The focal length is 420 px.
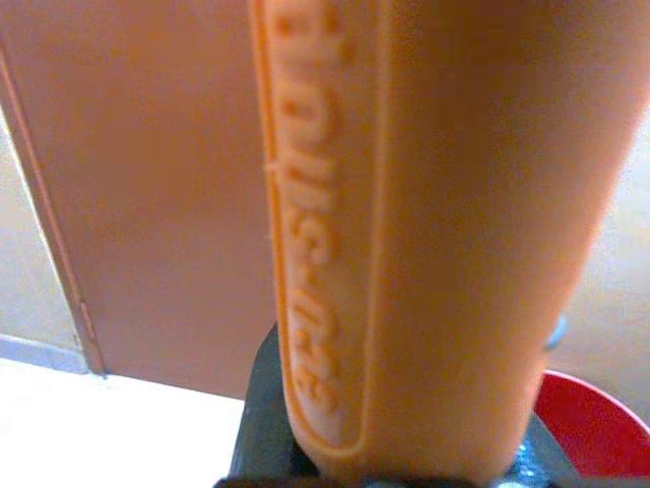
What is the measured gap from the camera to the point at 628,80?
0.042 m

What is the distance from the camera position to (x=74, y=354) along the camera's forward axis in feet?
3.250

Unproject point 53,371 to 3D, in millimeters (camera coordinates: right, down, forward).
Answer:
(-706, 320, 1020)

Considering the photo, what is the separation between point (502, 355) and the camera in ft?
0.177

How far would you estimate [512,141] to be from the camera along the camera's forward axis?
4.3 centimetres

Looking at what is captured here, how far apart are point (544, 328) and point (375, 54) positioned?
42 millimetres

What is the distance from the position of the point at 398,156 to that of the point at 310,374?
37 mm

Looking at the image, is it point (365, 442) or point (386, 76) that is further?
point (365, 442)

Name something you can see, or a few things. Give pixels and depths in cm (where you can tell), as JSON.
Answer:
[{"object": "brown door", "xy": [153, 183]}, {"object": "orange broom handle", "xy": [447, 225], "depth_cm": 4.7}]

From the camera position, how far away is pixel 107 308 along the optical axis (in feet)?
2.986

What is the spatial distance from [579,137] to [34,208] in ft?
3.201

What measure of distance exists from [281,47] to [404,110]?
1.6 cm

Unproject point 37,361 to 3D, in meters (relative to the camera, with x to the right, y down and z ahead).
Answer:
(-0.749, 0.295, 1.022)

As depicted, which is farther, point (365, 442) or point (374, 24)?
point (365, 442)

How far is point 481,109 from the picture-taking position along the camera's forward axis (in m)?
0.042

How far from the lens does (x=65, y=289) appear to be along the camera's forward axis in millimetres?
889

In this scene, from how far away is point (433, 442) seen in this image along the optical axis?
0.060 meters
